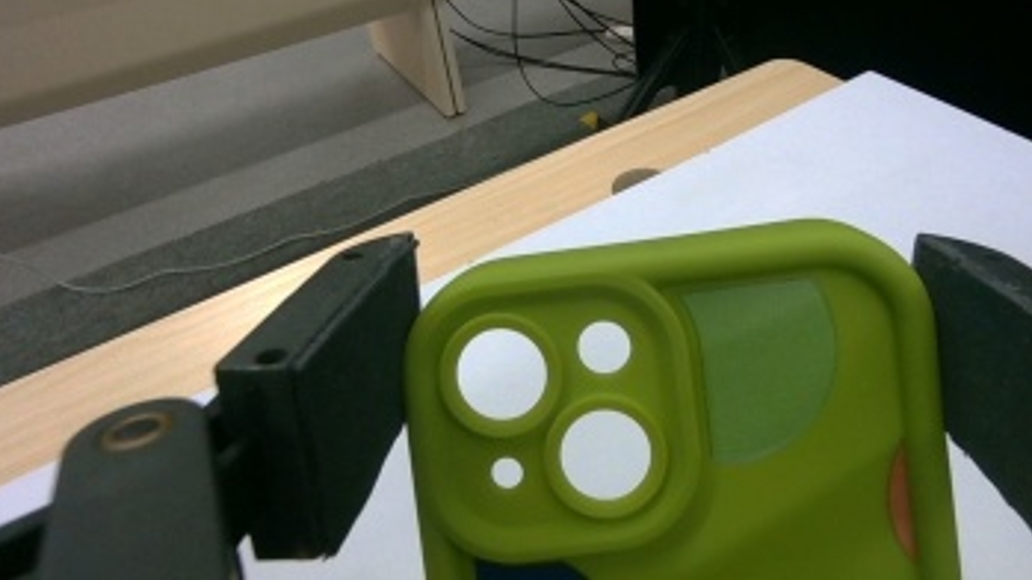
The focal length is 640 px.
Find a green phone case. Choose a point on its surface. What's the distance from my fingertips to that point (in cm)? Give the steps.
Where the fingertips would meet: pixel (662, 267), depth ≈ 11.4 cm
Green phone case: pixel (675, 424), depth ≈ 8.4 cm
Forward = object depth - fingertip depth = 8.4 - 11.4 = -3.0 cm
Right of the fingertips ≈ -0.1 cm
Down from the fingertips ≈ 1.9 cm
Straight-line distance = sqrt(forward^2 + right^2 + down^2) = sqrt((-3.0)^2 + (-0.1)^2 + 1.9^2) = 3.6 cm
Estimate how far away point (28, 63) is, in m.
1.211
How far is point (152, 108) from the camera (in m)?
1.921
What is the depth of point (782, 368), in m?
0.085
